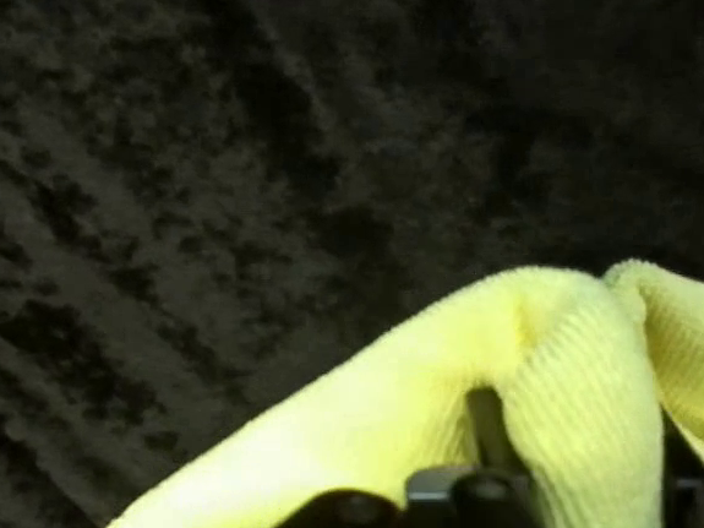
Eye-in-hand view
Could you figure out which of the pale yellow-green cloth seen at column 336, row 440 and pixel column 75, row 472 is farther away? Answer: Pixel column 75, row 472.
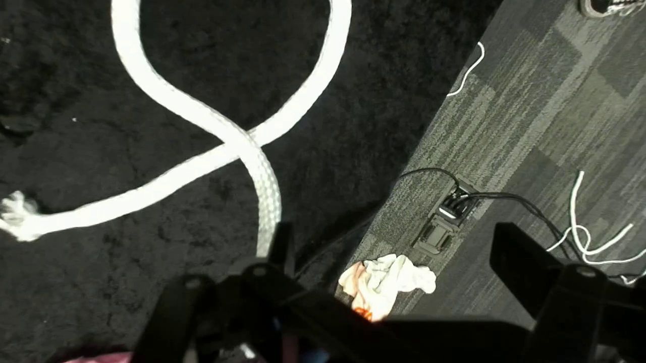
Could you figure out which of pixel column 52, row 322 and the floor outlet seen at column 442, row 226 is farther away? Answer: The floor outlet seen at column 442, row 226.
